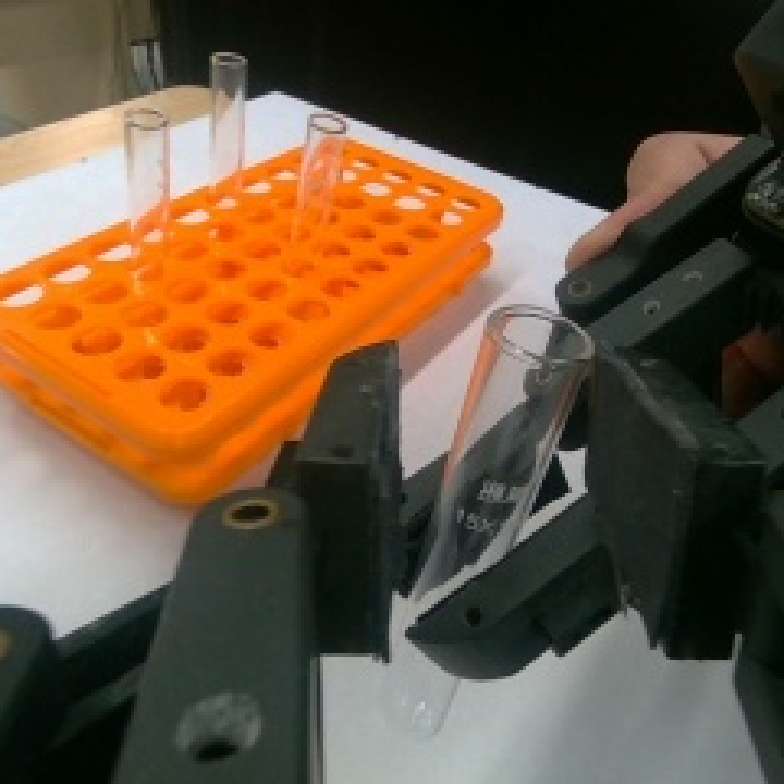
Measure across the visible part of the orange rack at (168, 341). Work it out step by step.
True span ≈ 24.1 cm
Edge pixels: (41, 414), (501, 210)
Span in the image = √((501 − 41)² + (414 − 210)²) = 503 px
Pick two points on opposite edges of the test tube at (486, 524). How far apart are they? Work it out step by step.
True span ≈ 1.5 cm
Edge pixels: (435, 507), (519, 535)
Span in the image = √((519 − 435)² + (535 − 507)²) = 89 px
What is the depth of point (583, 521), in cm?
11.0
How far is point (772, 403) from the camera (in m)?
0.116
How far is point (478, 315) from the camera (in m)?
0.386
